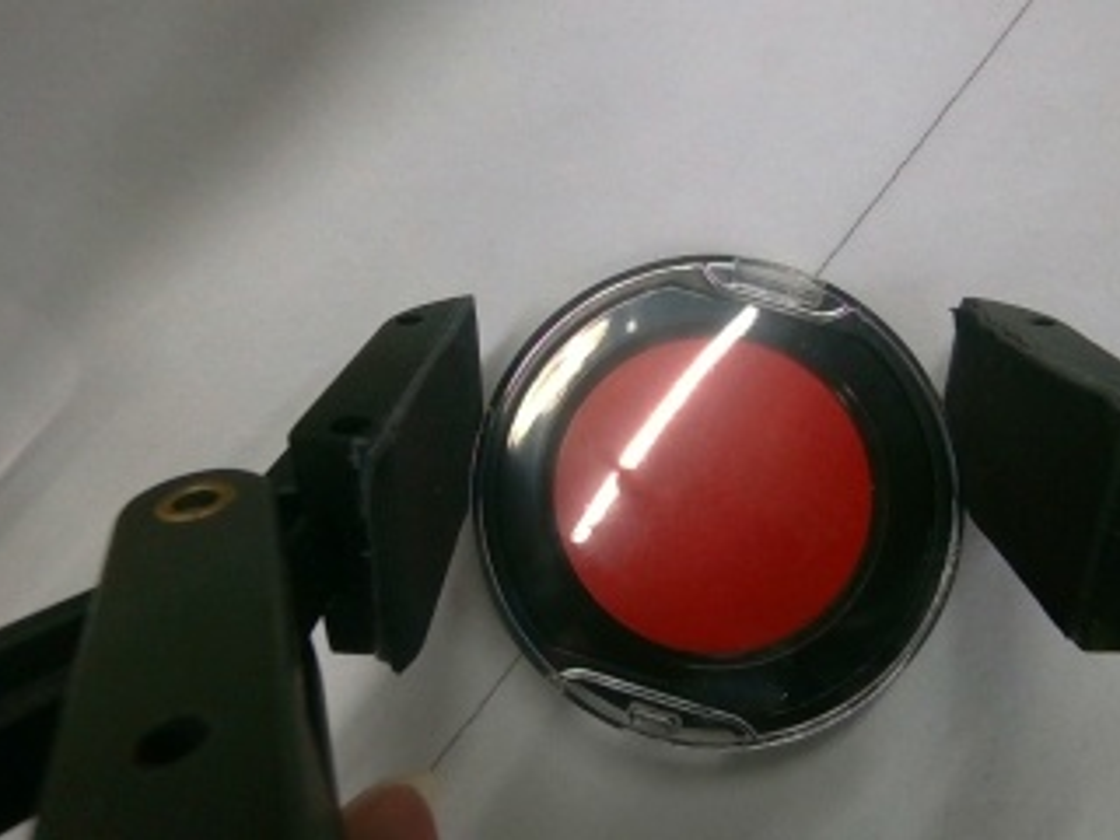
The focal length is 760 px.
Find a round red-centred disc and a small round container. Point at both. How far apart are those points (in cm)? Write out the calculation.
Round red-centred disc: pixel (712, 470), depth ≈ 9.7 cm
Small round container: pixel (719, 516), depth ≈ 9.6 cm
Difference across the image ≈ 0.6 cm
Depth difference = 9.7 − 9.6 = 0.1 cm
Total distance = √(difference across the image² + depth difference²) = √(0.6² + 0.1²) = 0.6 cm
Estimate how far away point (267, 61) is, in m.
0.116
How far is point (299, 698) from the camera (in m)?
0.053
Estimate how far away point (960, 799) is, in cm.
9.6
